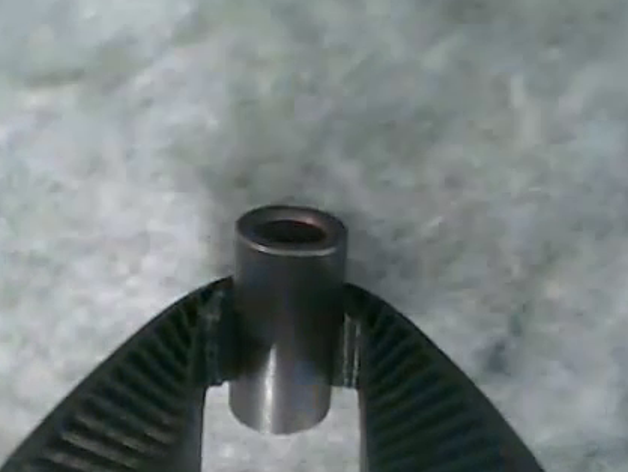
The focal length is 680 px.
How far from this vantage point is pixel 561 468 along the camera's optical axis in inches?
5.47

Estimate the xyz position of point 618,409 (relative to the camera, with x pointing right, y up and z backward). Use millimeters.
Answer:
(59, -33, -131)

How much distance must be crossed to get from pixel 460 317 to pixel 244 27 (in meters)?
0.064

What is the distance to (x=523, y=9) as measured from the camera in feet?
0.325

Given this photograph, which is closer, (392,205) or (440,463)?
(440,463)

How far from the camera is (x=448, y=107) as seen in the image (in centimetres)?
10.7

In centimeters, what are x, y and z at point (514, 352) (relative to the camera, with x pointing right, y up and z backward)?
(3.8, -2.2, -12.7)

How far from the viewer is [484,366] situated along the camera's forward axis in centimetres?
12.9

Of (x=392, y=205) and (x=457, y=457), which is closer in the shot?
(x=457, y=457)

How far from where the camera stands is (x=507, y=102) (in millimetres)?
106

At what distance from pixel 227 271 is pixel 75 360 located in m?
0.036

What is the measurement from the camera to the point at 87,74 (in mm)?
108

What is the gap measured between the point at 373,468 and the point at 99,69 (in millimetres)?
72

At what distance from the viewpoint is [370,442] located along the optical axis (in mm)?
93

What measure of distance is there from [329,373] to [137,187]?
4.6 cm

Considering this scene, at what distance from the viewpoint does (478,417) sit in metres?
0.093

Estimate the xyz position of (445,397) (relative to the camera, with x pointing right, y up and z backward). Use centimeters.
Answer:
(1.9, -2.3, -9.7)

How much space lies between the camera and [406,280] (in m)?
0.122

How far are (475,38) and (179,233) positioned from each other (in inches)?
2.36

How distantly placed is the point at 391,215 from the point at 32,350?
0.074 metres

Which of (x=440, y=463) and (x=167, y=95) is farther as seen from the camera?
(x=167, y=95)
